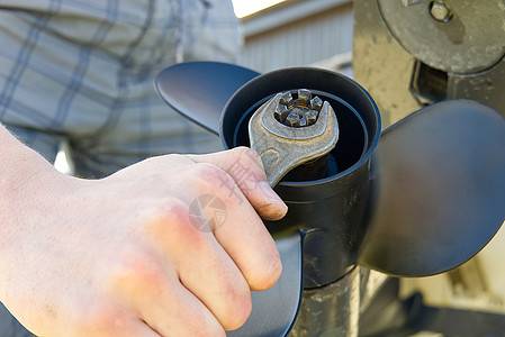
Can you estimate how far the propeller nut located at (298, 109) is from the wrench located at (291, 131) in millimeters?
20 mm
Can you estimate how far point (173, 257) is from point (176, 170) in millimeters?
59 mm
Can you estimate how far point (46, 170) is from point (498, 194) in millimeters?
292 mm
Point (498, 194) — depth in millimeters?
606 mm
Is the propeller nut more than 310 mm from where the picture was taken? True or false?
true
